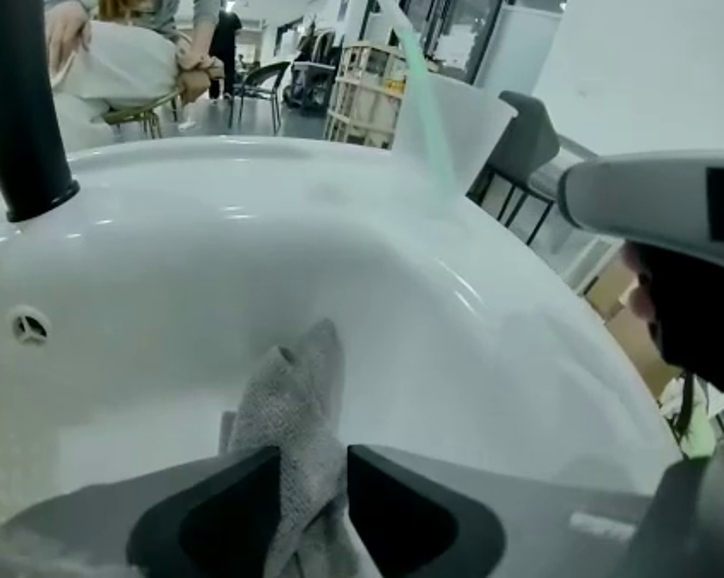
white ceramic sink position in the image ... column 185, row 250
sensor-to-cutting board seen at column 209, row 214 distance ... no cutting board in view
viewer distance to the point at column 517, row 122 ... 1117 mm
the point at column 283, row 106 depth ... 3493 mm
